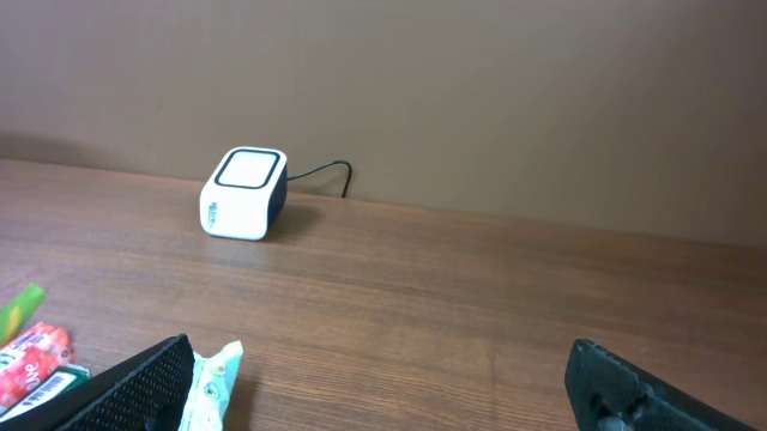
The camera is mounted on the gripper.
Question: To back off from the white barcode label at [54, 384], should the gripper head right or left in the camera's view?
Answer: right

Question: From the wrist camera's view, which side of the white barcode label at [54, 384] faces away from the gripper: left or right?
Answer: left

